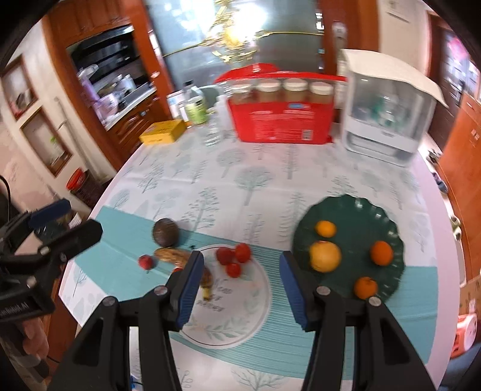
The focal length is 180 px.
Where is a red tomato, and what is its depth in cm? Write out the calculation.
Pixel: (243, 250)
Opposite edges: (243, 242), (243, 262)
Apparent size = 262 - 242 = 20 px
Actual size ≈ 3.6 cm
Depth = focal length · actual size / apparent size = 180 · 3.6 / 20 = 32.4 cm
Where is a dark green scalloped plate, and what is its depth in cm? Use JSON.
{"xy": [361, 223], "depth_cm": 32.1}
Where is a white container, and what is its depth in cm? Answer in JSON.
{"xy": [381, 136], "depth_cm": 34.7}
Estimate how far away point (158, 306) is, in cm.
6.6
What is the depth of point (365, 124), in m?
0.352
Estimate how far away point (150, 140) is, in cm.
65.3
